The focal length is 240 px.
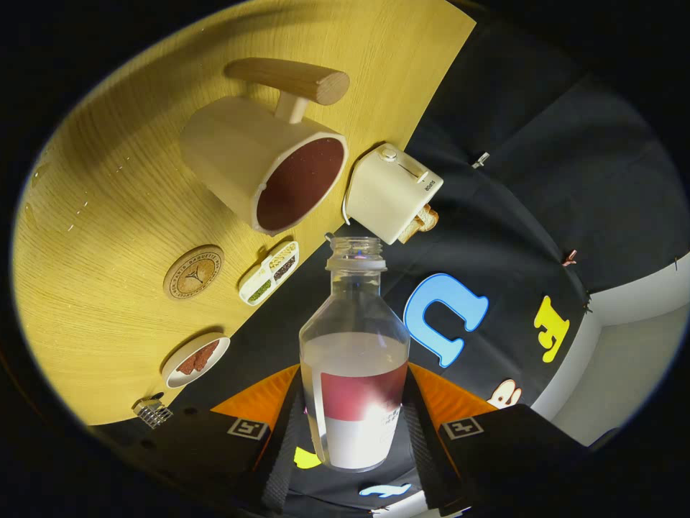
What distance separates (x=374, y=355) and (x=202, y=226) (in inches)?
8.82

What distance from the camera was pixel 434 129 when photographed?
0.877m

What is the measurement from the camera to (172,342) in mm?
252

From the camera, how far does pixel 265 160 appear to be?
8.9 cm

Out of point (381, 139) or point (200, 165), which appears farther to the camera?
point (381, 139)

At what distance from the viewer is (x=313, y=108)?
0.216m

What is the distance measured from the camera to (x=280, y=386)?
0.106 metres

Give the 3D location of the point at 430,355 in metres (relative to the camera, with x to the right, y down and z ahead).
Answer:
(0.292, 0.380, 0.715)

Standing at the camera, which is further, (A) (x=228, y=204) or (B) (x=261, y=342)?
(B) (x=261, y=342)

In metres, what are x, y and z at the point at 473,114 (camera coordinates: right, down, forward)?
(0.545, -0.739, 0.728)

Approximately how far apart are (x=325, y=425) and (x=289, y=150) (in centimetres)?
16.0

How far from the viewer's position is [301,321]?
0.700 m

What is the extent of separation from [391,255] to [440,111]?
0.788 m

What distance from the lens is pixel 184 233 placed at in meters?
0.198

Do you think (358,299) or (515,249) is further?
(515,249)

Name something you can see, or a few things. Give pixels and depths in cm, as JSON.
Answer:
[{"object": "coaster", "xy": [194, 273], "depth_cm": 23.8}, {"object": "bottle", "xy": [356, 360], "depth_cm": 9.8}, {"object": "cup", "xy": [265, 168], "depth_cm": 8.9}]

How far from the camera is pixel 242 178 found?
3.74 inches

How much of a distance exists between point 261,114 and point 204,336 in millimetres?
377
